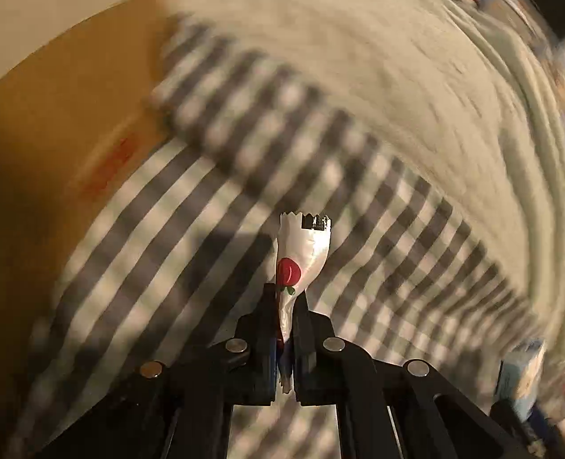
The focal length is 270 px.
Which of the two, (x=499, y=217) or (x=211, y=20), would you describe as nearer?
(x=211, y=20)

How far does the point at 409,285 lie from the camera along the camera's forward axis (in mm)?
148

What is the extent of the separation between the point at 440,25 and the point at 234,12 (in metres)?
0.306

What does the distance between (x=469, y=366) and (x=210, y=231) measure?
8.01 inches

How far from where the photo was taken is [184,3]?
0.398 ft

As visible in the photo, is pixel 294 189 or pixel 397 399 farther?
pixel 294 189

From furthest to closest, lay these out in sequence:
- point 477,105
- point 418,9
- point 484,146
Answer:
point 418,9 → point 477,105 → point 484,146

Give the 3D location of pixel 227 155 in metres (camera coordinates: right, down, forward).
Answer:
(-0.026, -0.036, 0.127)

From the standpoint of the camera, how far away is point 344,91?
0.133 metres

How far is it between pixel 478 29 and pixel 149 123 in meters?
0.555

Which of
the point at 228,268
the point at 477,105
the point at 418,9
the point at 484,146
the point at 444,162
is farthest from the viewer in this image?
the point at 418,9

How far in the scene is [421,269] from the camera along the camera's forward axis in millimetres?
145

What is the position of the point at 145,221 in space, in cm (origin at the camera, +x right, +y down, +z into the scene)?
(-6.0, -0.3, 11.0)

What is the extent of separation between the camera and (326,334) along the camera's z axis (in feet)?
0.281

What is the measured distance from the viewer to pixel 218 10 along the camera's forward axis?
0.408 ft

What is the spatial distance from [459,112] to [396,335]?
0.602ft

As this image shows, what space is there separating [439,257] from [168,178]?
15.2cm

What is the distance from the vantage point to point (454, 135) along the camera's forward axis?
0.147 m

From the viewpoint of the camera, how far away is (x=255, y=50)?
0.123 metres

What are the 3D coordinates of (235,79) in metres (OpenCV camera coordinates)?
(-0.023, -0.076, 0.122)

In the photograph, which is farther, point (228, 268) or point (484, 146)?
point (484, 146)

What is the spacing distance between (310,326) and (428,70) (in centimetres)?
24.6

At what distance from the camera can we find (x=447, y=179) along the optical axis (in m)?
0.141
